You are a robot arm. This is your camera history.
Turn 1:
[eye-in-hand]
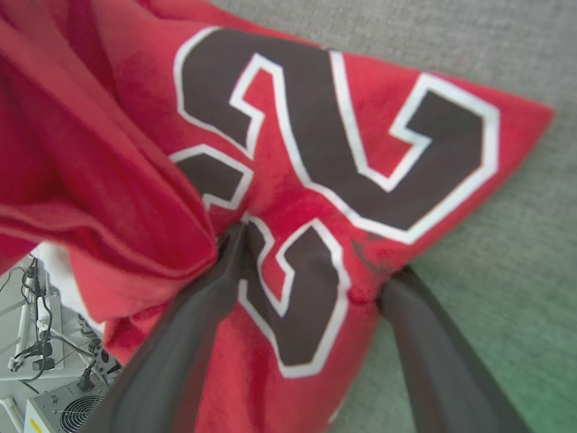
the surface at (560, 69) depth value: 6 cm
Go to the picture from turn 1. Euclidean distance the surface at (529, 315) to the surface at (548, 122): 4 cm
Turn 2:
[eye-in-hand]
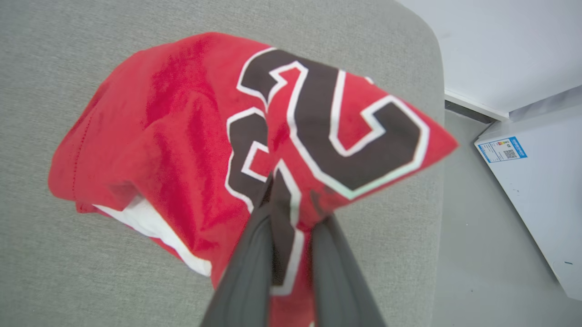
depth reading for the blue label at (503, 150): 65 cm
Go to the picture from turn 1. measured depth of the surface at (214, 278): 8 cm
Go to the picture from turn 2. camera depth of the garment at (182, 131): 13 cm
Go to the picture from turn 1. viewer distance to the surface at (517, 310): 6 cm
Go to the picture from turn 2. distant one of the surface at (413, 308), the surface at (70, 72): the surface at (413, 308)
